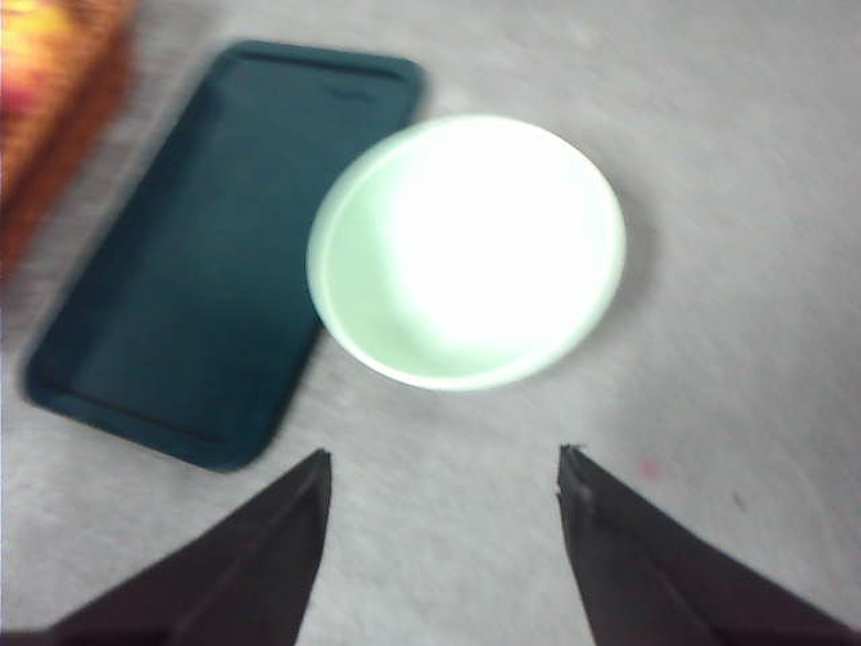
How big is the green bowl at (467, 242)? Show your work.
True size: about 14.1 cm
Opposite edges: (308, 253), (623, 253)
Apparent size = 623 - 308 = 315 px
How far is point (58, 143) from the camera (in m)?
0.380
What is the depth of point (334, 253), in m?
0.288
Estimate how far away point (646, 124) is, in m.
0.340
